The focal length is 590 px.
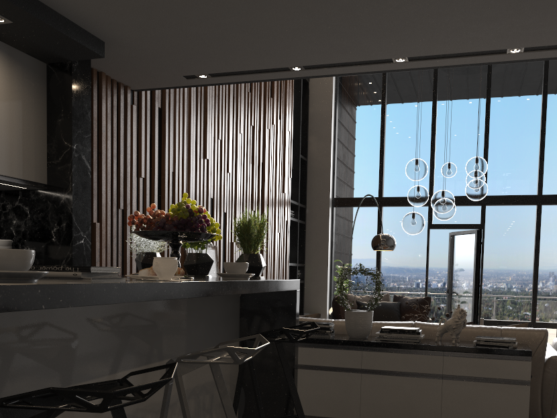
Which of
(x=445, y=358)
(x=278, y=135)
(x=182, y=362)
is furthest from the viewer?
(x=278, y=135)

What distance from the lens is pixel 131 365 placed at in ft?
6.48

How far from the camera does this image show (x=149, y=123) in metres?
5.33

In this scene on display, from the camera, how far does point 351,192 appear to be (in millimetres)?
10596

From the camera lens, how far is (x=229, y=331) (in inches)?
109

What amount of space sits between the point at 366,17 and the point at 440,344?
7.11ft

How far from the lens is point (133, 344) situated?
6.53 ft

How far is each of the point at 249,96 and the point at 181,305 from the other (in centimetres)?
549

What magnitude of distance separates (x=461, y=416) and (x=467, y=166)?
3.12 metres

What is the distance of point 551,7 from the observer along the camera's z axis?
337 centimetres

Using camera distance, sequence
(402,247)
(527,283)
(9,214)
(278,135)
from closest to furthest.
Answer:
(9,214)
(278,135)
(527,283)
(402,247)

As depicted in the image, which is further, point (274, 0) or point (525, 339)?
point (525, 339)

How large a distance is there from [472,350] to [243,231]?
2085 millimetres

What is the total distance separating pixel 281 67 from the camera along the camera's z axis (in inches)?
175

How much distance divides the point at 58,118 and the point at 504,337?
11.5 ft

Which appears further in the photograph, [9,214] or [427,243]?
[427,243]

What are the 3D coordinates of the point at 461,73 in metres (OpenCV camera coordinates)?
(3.05, -2.22, 10.23)

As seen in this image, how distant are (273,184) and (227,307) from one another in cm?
564

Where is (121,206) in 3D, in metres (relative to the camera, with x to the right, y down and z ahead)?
(-1.25, -0.01, 4.82)

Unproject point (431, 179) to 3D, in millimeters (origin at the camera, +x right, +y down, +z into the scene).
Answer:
(2587, -487, 10076)

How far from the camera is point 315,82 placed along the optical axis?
10.7m

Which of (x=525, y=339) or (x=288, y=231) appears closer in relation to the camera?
(x=525, y=339)

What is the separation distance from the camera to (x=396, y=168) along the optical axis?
10396mm
